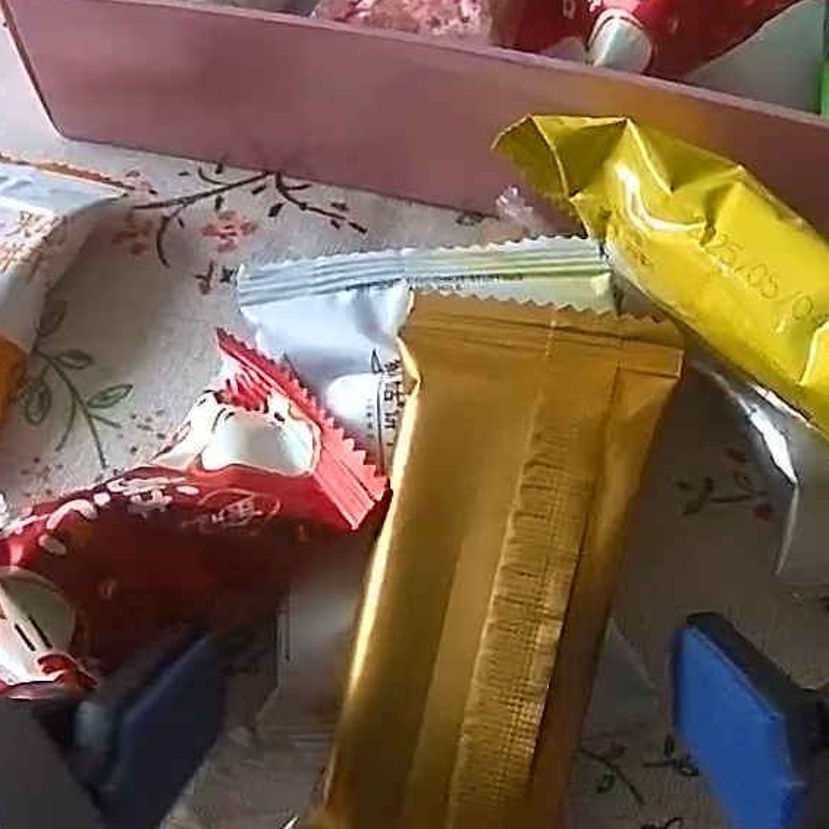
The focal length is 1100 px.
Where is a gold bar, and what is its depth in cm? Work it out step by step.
Pixel: (496, 609)
Edges: (359, 601), (596, 657)
Apparent size = sqrt((596 - 359)**2 + (657 - 601)**2) = 244 px
Physical size ~ 3.4 cm
Distance from the camera = focal length * physical size / apparent size = 1100 * 3.4 / 244 = 15.3 cm
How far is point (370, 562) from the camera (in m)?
0.158
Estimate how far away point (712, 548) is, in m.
0.184
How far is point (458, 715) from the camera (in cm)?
14.5
